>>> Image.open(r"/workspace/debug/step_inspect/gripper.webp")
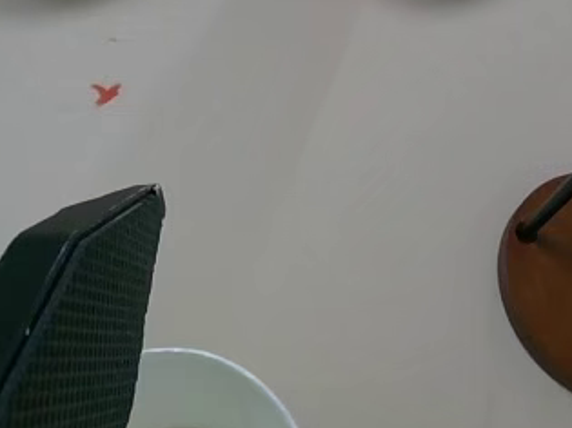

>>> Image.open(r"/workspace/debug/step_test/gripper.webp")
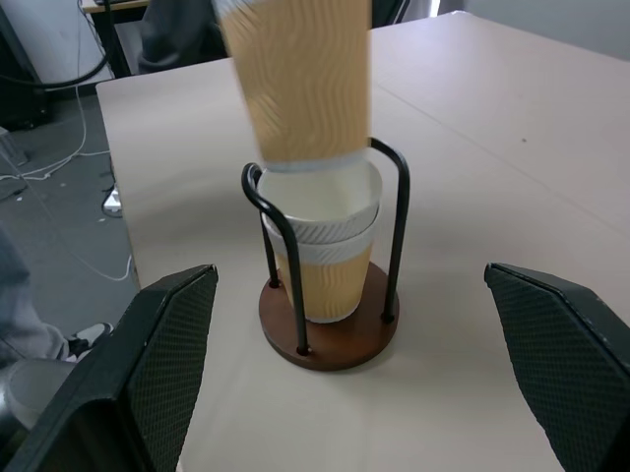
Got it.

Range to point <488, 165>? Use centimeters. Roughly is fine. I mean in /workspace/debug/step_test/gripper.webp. About 43 centimetres
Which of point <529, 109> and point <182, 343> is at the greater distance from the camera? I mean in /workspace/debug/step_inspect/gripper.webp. Point <529, 109>
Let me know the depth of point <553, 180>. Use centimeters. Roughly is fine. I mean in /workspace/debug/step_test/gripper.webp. About 41 centimetres
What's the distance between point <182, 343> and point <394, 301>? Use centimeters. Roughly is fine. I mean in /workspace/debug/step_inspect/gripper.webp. About 9 centimetres
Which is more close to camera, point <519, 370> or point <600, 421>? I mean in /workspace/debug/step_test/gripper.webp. Point <600, 421>
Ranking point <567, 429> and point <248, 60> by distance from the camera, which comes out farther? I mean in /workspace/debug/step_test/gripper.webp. Point <248, 60>
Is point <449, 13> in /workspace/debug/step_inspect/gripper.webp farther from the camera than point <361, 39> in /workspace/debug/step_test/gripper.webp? Yes
